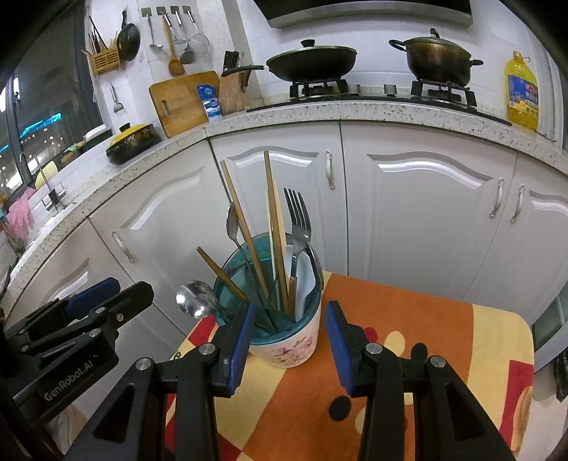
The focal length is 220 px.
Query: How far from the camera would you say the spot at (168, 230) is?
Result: about 61.1 centimetres
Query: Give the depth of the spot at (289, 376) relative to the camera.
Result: about 26.1 centimetres
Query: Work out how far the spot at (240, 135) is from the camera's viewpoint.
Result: about 58.5 centimetres
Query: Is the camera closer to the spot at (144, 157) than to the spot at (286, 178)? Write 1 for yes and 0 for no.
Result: 1
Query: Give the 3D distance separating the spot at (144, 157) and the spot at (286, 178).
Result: about 41.9 centimetres
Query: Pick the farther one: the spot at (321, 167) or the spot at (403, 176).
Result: the spot at (321, 167)
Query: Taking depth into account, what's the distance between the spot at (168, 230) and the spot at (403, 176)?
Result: about 67.6 centimetres
